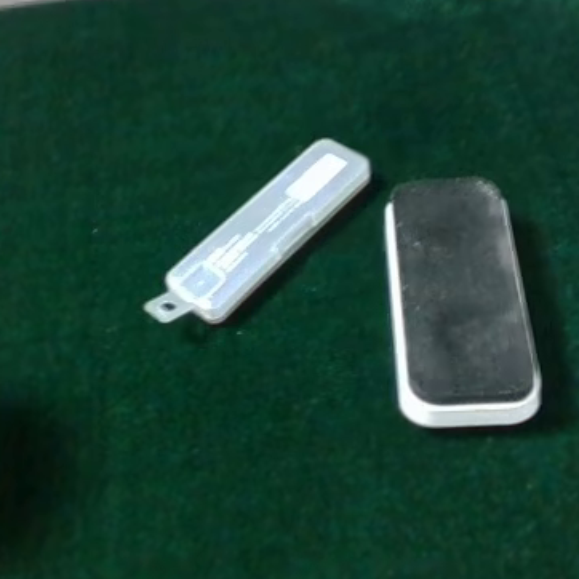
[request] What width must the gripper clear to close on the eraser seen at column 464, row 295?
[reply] 6.1 cm
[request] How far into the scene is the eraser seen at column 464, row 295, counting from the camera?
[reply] 44.4 cm
